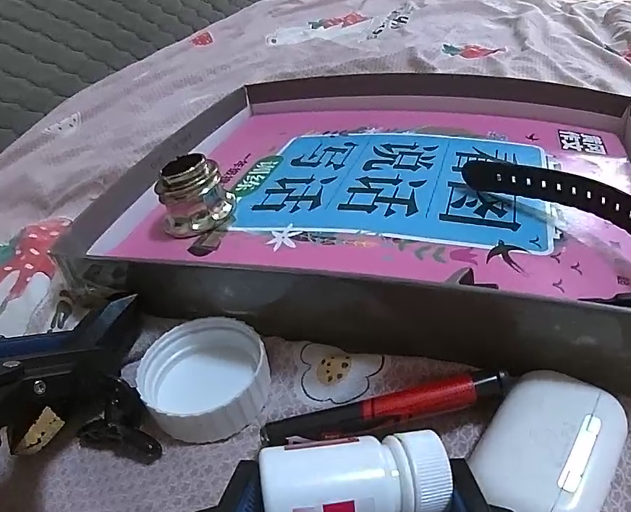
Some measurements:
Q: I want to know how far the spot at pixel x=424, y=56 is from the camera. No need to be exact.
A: 43 cm
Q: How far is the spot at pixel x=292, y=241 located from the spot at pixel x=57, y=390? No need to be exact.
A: 12 cm
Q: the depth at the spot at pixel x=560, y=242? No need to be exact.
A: 18 cm
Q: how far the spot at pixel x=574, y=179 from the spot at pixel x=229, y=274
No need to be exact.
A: 15 cm
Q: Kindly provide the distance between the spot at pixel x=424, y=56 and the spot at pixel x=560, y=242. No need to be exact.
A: 33 cm
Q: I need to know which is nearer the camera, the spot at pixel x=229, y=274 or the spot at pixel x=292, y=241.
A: The spot at pixel x=229, y=274
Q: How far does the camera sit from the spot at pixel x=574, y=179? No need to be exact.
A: 18 cm
